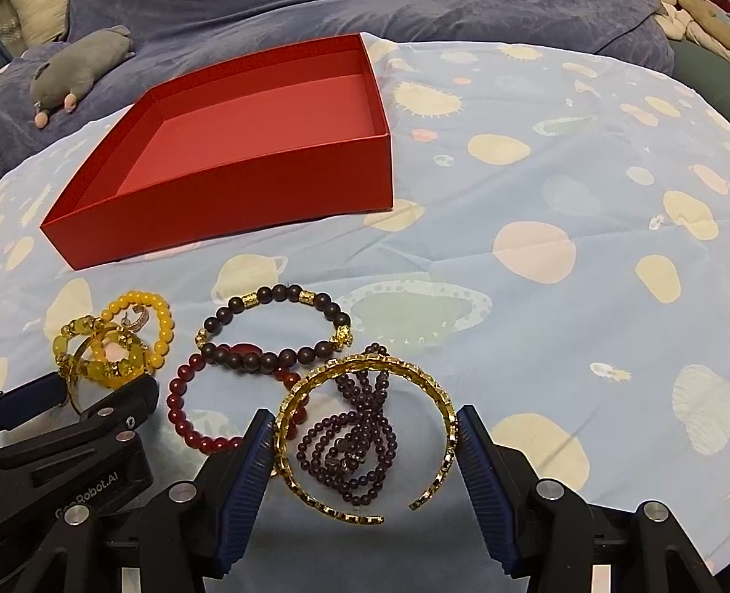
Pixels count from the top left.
Find the depth of the gold cuff at x=364, y=433. Round it.
Answer:
~0.14 metres.
How far into the scene is the spot at x=151, y=186, counting from the camera? Round it.
Answer:
~0.19 metres.
At what distance from the camera does the spot at x=193, y=178 appear? Round it.
Answer:
~0.19 metres.
Could you check if the spot at x=448, y=161 is closer to the camera than 0.1 metres? Yes or no?
Answer:
No.
What distance is the spot at x=648, y=188 from the camera at? Round it.
Answer:
~0.22 metres.
Tell me: the spot at x=361, y=289 or the spot at x=130, y=244, which is nearer the camera?
Answer:
The spot at x=361, y=289.
